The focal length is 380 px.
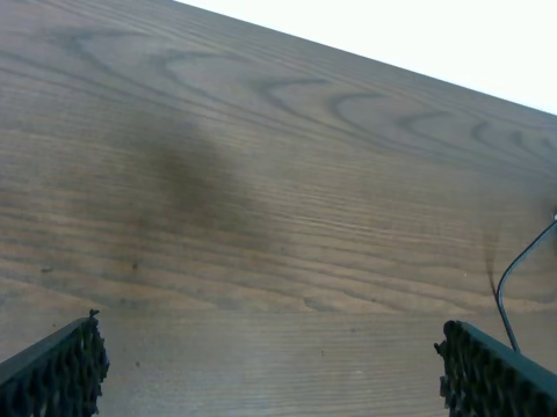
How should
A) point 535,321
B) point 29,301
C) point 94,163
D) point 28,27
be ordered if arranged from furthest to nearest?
point 535,321
point 28,27
point 94,163
point 29,301

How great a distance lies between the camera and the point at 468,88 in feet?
1.969

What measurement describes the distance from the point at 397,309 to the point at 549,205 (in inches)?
13.79

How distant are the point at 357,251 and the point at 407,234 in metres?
0.075

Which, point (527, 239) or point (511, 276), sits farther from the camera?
point (527, 239)

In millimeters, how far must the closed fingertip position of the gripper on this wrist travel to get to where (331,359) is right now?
258

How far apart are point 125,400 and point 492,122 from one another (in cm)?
61.2

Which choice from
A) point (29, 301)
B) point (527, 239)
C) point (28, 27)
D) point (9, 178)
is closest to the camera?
point (29, 301)

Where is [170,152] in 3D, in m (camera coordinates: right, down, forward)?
(-0.101, -0.053, 0.354)

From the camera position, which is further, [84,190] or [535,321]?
[535,321]

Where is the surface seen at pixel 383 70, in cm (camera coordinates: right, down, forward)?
(14.9, -19.7, 53.2)

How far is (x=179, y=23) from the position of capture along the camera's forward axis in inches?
16.71

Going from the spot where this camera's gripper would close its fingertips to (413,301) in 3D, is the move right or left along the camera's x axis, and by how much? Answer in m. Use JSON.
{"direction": "right", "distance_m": 0.139}

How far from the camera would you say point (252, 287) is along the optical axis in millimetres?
329

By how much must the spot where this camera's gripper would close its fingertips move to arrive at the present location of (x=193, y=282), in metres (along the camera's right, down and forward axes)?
(-0.071, 0.027, 0.217)

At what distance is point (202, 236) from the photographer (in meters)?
0.332

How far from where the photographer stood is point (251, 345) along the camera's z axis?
30.9 cm

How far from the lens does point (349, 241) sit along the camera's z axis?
38.8 cm

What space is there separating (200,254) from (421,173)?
0.301 metres

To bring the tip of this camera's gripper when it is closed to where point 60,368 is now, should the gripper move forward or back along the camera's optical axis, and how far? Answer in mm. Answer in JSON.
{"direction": "back", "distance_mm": 18}

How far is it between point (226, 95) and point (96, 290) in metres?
0.235

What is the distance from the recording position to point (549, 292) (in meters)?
0.472

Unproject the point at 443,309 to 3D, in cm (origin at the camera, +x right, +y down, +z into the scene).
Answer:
(17.6, 10.8, 39.8)

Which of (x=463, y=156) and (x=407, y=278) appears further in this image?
(x=463, y=156)

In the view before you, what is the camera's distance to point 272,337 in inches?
12.52

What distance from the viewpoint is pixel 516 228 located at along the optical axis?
0.500m

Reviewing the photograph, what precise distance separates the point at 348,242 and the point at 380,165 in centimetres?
11.8
